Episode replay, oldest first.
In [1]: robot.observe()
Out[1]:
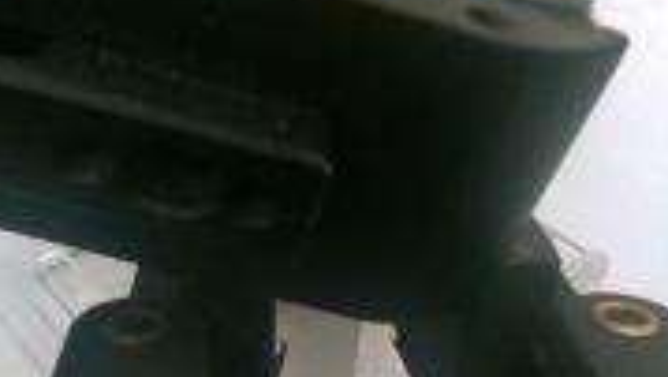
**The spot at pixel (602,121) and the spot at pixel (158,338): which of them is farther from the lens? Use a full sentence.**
Comparing how far the spot at pixel (602,121) and the spot at pixel (158,338) are from the camera, the farther is the spot at pixel (602,121).

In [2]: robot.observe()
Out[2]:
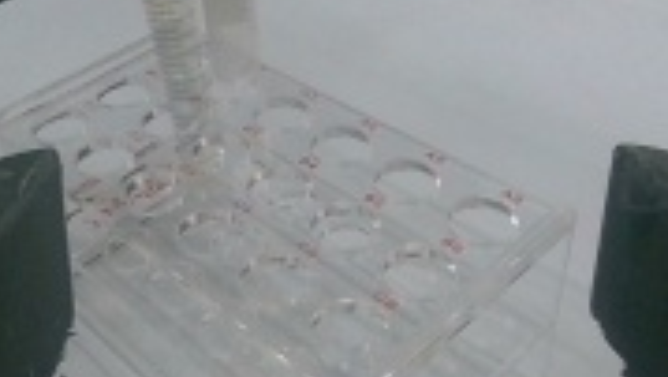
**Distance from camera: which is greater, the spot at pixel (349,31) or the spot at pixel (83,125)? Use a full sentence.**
In this photo, of the spot at pixel (349,31) and the spot at pixel (83,125), the more distant one is the spot at pixel (349,31).

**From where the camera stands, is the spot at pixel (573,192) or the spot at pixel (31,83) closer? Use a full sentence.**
Between the spot at pixel (573,192) and the spot at pixel (31,83), the one more in the foreground is the spot at pixel (573,192).

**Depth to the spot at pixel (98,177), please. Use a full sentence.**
The photo places the spot at pixel (98,177) at a depth of 22.6 centimeters.

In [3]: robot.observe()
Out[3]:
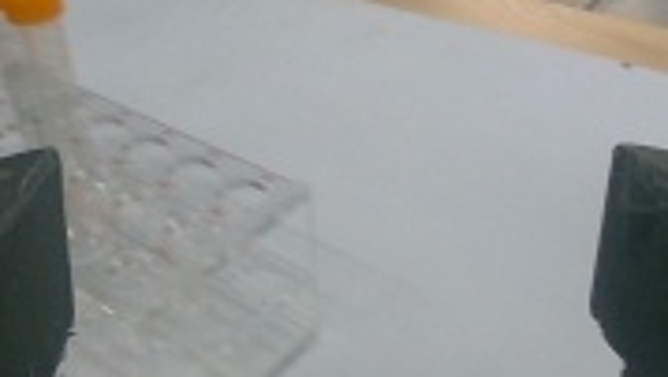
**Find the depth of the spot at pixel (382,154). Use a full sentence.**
The spot at pixel (382,154) lies at roughly 40.9 centimeters from the camera.

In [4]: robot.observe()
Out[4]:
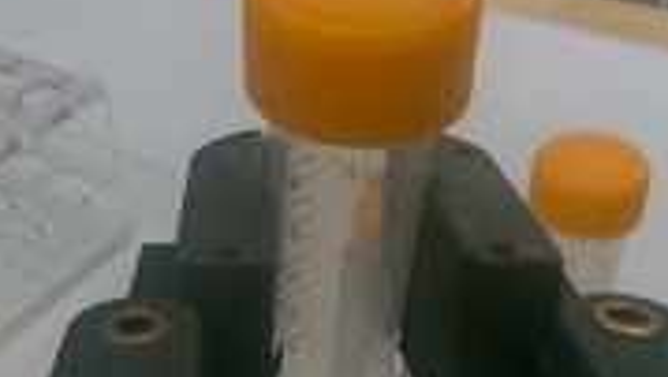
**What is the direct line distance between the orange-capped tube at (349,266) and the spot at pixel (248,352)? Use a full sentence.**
As the crow flies, the orange-capped tube at (349,266) to the spot at pixel (248,352) is 1.3 centimeters.

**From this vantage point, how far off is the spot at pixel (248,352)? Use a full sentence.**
Measured from the camera, the spot at pixel (248,352) is 8.0 centimeters away.

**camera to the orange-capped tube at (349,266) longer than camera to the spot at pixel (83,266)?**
no

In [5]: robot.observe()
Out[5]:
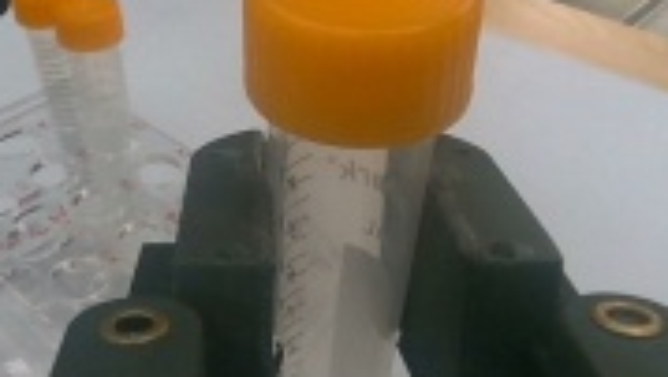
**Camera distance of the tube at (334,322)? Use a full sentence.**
The camera sees the tube at (334,322) at a depth of 8.7 centimeters.

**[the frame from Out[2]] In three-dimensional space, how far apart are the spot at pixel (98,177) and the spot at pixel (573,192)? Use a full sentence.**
The 3D distance between the spot at pixel (98,177) and the spot at pixel (573,192) comes to 18.1 centimeters.

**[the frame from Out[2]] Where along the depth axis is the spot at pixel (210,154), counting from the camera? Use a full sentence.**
The estimated depth of the spot at pixel (210,154) from the camera is 23.1 centimeters.

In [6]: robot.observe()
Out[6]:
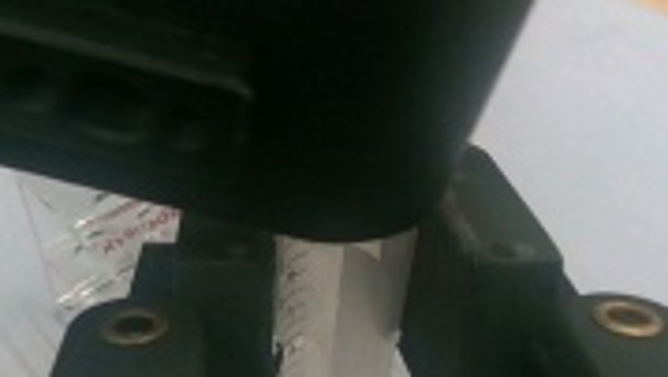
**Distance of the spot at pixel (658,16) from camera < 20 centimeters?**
no

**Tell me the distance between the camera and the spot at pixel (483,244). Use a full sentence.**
The spot at pixel (483,244) has a depth from the camera of 7.9 centimeters.

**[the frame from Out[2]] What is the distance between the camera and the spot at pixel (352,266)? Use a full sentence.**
The spot at pixel (352,266) has a depth from the camera of 19.4 centimeters.

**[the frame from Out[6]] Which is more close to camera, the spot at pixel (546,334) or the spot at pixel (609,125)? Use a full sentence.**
Comparing the spot at pixel (546,334) with the spot at pixel (609,125), the nearer to the camera is the spot at pixel (546,334).

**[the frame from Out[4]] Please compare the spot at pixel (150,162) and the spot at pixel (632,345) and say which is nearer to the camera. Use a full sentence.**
Between the spot at pixel (150,162) and the spot at pixel (632,345), the one more in the foreground is the spot at pixel (632,345).

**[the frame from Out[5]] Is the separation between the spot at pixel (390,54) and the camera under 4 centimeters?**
no

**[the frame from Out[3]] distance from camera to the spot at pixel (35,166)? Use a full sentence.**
The distance from the camera to the spot at pixel (35,166) is 9.2 centimeters.

